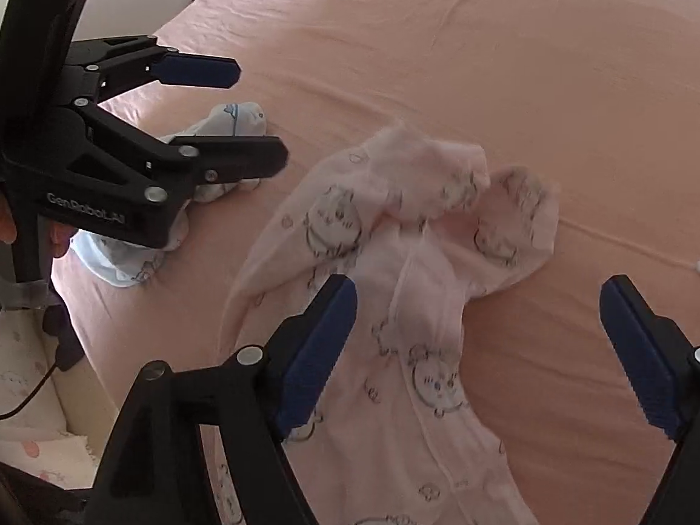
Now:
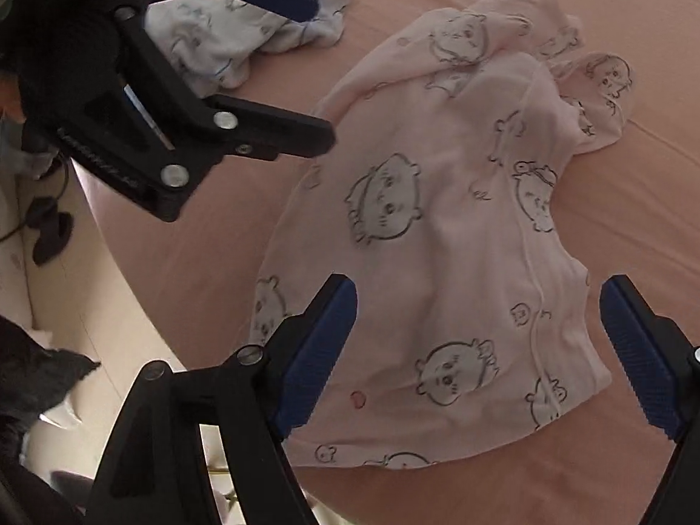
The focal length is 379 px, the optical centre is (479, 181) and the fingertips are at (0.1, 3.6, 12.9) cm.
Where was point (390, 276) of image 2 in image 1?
[308, 468]
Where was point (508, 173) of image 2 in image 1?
[404, 361]
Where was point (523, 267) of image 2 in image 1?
[426, 452]
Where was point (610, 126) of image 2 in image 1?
[536, 247]
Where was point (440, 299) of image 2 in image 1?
[350, 489]
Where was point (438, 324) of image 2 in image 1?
[353, 507]
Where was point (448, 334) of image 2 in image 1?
[364, 514]
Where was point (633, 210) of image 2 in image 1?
[571, 339]
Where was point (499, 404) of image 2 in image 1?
out of view
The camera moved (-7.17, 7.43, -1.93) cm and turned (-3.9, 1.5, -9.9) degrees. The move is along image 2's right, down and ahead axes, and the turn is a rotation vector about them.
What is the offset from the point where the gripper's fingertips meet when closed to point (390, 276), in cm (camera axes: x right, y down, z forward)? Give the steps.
Same point in image 1: (308, 468)
Lens distortion: too large to triangulate
Depth by eye ≈ 16.8 cm
Right of the camera ≈ -4.1 cm
Down from the camera ≈ 4.4 cm
From the fingertips = (right, down, depth) - fingertips = (-4.1, 4.4, 16.8) - (0.1, 3.6, 12.9) = (-4.2, 0.8, 3.9) cm
Would the fingertips close on that exact spot? no
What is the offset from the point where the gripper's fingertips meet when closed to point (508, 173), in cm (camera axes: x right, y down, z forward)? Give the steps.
Same point in image 1: (404, 361)
Lens distortion: too large to triangulate
Depth by eye ≈ 20.1 cm
Right of the camera = (x - centre x) × depth / focal length = (508 - 479) × 20.1 / 379 = 1.5 cm
Down from the camera = (y - centre y) × depth / focal length = (173 - 181) × 20.1 / 379 = -0.4 cm
From the fingertips = (right, down, depth) - fingertips = (1.5, -0.4, 20.1) - (0.1, 3.6, 12.9) = (1.4, -4.0, 7.2) cm
Would the fingertips close on that exact spot? no
